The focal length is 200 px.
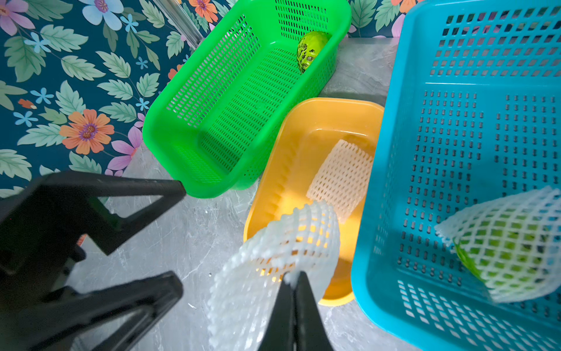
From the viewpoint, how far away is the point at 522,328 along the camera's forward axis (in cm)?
18.6

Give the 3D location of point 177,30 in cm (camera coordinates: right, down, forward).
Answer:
(-33.1, -38.7, 57.9)

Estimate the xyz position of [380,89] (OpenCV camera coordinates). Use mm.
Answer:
(162, -135, 349)

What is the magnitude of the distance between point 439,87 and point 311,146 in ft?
0.705

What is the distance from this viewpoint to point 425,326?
5.99 inches

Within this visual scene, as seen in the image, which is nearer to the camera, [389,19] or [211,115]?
[389,19]

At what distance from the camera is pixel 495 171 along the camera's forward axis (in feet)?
0.820

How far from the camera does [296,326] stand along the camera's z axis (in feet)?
0.221

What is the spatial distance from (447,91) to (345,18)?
188 mm

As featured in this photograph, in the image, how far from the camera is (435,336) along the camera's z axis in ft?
0.474

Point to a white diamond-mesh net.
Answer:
(272, 252)

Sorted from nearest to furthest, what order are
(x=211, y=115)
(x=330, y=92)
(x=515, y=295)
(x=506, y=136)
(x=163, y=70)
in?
(x=515, y=295)
(x=506, y=136)
(x=330, y=92)
(x=211, y=115)
(x=163, y=70)

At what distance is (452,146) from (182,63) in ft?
2.342

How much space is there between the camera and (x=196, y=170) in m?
0.343

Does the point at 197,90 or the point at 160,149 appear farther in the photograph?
the point at 197,90

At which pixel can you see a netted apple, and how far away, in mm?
(510, 243), 170 mm

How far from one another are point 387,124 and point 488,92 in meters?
0.206

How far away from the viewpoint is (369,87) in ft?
1.173

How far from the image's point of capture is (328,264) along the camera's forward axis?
10.5 centimetres
